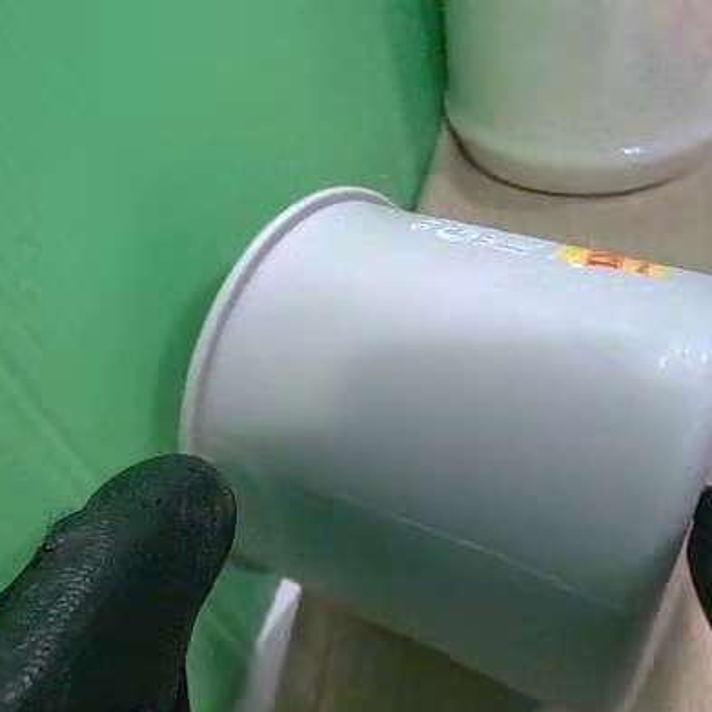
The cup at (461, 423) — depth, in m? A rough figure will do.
0.11m
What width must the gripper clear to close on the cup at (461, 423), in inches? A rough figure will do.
3in
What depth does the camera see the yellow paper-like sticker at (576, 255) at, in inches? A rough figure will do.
5in
